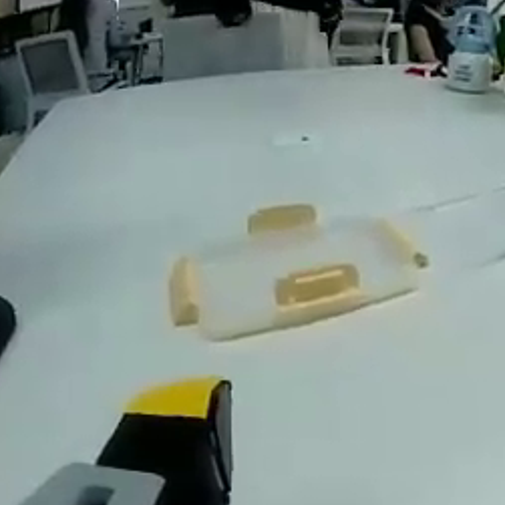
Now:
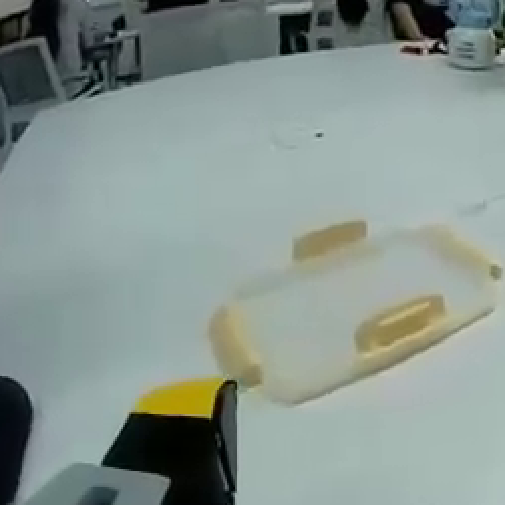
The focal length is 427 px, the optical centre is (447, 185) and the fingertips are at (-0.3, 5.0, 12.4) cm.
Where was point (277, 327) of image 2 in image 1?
[222, 282]
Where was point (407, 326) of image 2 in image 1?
[323, 289]
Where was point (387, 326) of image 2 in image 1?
[303, 285]
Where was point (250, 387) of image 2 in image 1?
[187, 325]
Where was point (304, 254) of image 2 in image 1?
[257, 229]
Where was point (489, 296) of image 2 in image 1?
[412, 279]
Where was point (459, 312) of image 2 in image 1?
[379, 288]
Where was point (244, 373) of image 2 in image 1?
[183, 310]
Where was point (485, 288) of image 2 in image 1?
[409, 272]
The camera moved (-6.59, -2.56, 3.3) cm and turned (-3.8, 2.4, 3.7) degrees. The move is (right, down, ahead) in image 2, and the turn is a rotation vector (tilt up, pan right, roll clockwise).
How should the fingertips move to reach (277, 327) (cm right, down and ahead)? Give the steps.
In image 1: (222, 282)
Lens distortion: too large to triangulate
Depth ≈ 25.3 cm
Right of the camera ≈ -11.2 cm
Down from the camera ≈ 9.3 cm
Offset = (right, down, depth) - fingertips = (-11.2, 9.3, 25.3) - (-0.3, 5.0, 12.4) = (-10.9, 4.3, 12.9) cm
Between the fingers? no
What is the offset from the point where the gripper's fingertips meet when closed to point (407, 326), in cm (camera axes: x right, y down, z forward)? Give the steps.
In image 1: (323, 289)
Lens distortion: small
Without the rotation = (323, 289) rotated by (3.8, -2.4, -3.7) degrees = (311, 269)
Disparity in x = 311 - 407 = -96 px
Pixels from centre = 311 - 447 = -136 px
Depth = (focal length * move right - pixels from centre * move ahead) / disparity = (427 * (-6.59) - (-136) * 3.3) / (-96) = (-2813.93 - (-448.8)) / (-96) = -2365.13 / (-96) = 24.6 cm
Right of the camera ≈ -2.4 cm
Down from the camera ≈ 8.5 cm
Offset = (right, down, depth) - fingertips = (-2.4, 8.5, 24.6) - (-0.3, 5.0, 12.4) = (-2.1, 3.5, 12.2) cm
Between the fingers? no
